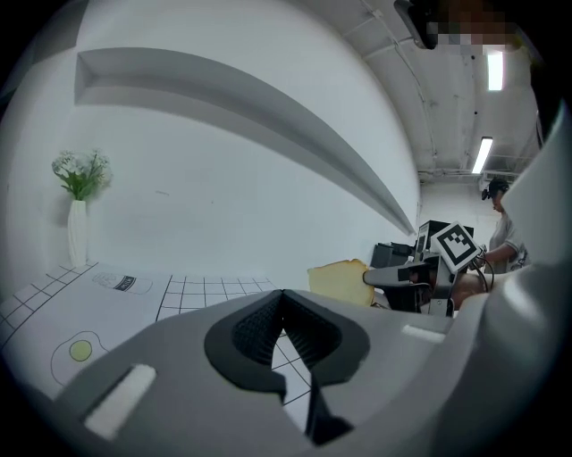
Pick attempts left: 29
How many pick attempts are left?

There are 29 pick attempts left.

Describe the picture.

A fisheye view past dark gripper jaws shows a white-walled room with a vase of flowers on the left and, on the right, a person near another gripper holding a pale yellow slice.

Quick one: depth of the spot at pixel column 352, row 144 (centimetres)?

The spot at pixel column 352, row 144 sits about 61.2 centimetres away.

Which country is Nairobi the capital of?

Kenya

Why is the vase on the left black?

It isn't black; it's white.

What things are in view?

A white vase with flowers, a bread-like slice held by another gripper, a black and white marker, a person, ceiling lights and a grid-patterned surface.

